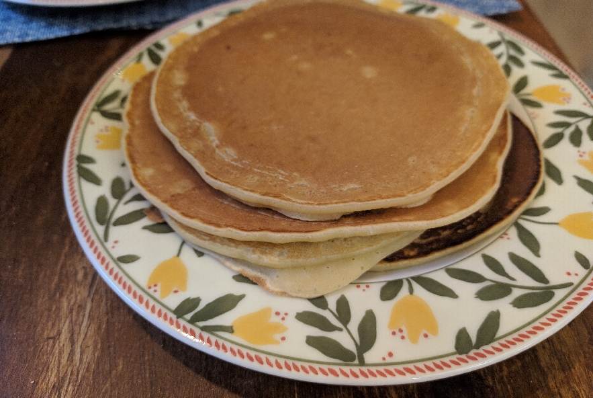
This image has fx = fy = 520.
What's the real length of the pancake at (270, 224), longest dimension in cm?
~14.0 cm.

